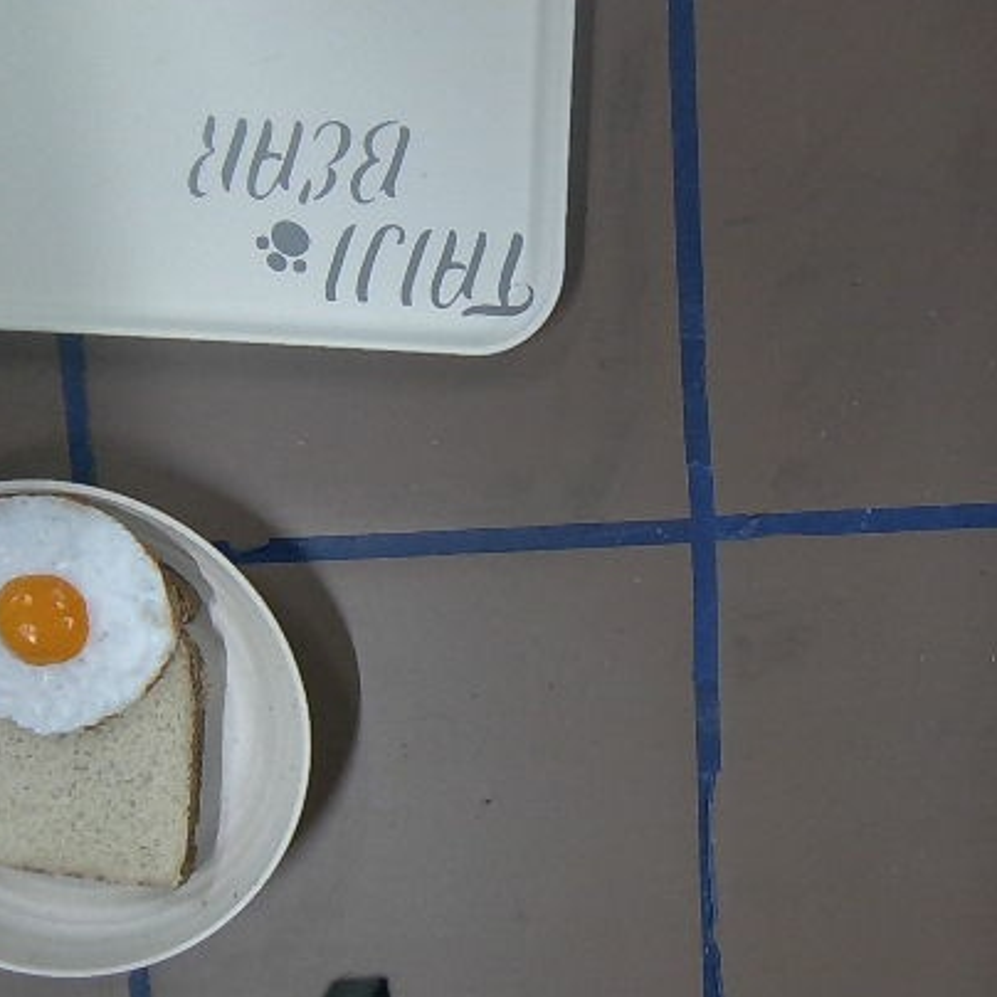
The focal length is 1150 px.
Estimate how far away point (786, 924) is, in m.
0.482
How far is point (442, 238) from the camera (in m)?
0.438
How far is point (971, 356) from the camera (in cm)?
44.9
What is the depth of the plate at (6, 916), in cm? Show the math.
Real size ~ 19.7 cm
Opposite edges: (82, 487), (82, 976)
Apparent size = 976 - 487 = 489 px
Distance = focal length * real size / apparent size = 1150 * 19.7 / 489 = 46.3 cm
